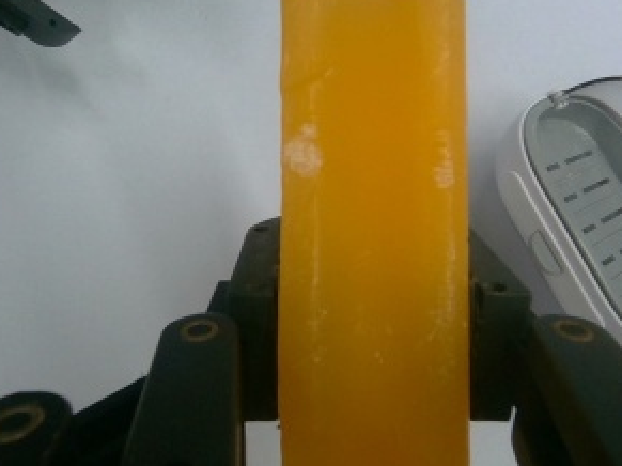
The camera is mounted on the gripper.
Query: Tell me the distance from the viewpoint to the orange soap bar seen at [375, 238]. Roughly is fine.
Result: around 7cm
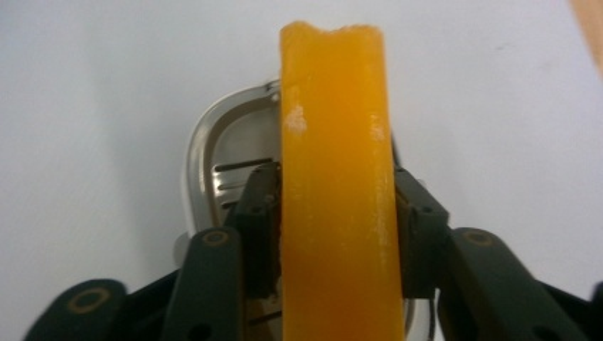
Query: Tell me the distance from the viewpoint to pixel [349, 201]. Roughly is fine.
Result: around 8cm
